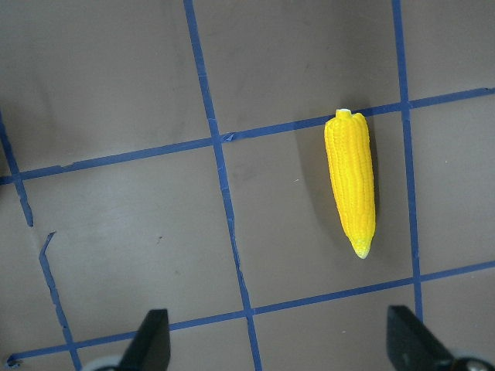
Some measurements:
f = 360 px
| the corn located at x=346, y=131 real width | 4.7 centimeters |
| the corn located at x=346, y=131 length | 19.1 centimeters |
